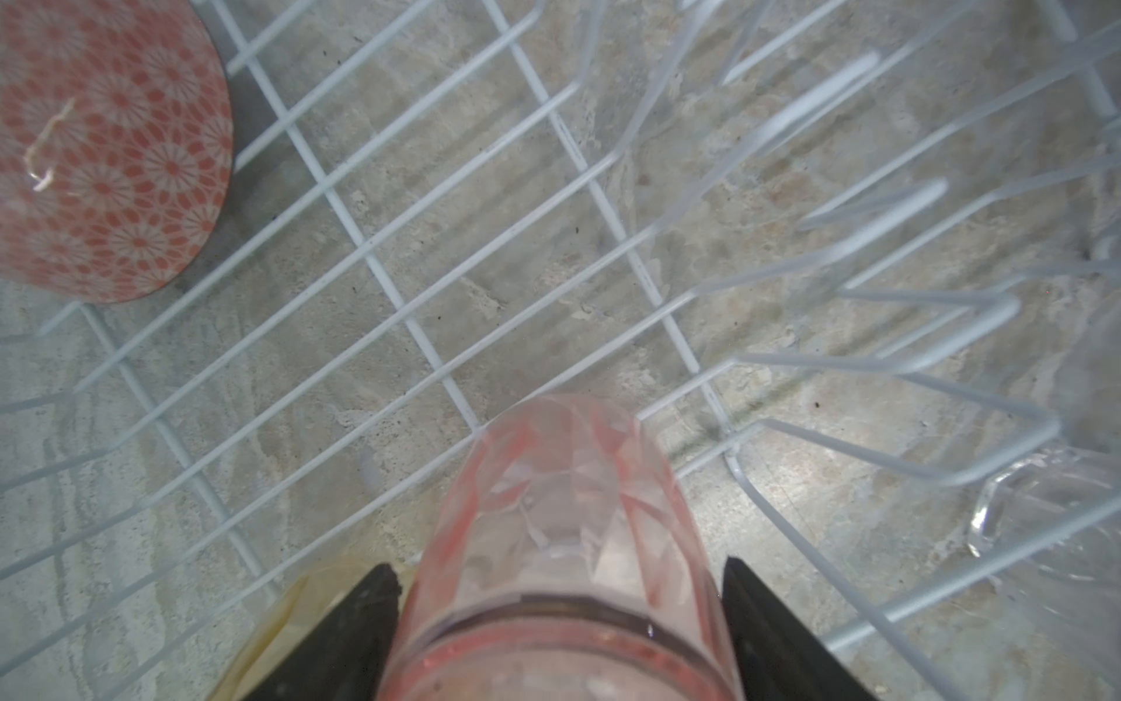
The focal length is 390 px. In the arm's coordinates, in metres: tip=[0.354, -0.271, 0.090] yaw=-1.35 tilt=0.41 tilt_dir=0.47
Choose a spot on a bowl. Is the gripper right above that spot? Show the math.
Bowl: pixel (110, 152)
Where the gripper would land: (565, 470)
Offset right in the image ≈ -0.130 m
Offset up in the image ≈ 0.105 m
Image right, in the arm's axes = (cos(yaw), sin(yaw)) = (cos(-1.35), sin(-1.35)) = (0.219, -0.976)
Image up, in the arm's axes = (-sin(yaw), cos(yaw)) = (0.976, 0.219)
Move = offset right × image right + offset up × image up = -0.130 × (0.219, -0.976) + 0.105 × (0.976, 0.219) = (0.074, 0.150) m
Goal = tip + move = (0.354, -0.271) + (0.074, 0.150) = (0.428, -0.121) m
Distance to move = √(0.074² + 0.150²) = 0.167 m
Lined up (within 0.02 m)? 0.167 ≥ 0.02, so no
